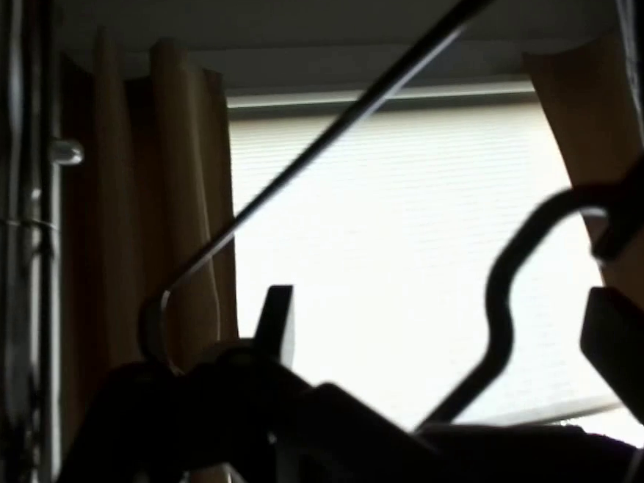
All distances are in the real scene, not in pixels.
- Euclidean distance point (197, 312) to point (604, 437): 107 cm.
- lens-to-point (197, 312) distance: 111 cm.
- est. distance point (602, 26) to point (515, 141): 54 cm.
- depth of point (194, 338): 110 cm.
- Euclidean distance point (583, 281) to point (194, 338): 97 cm.
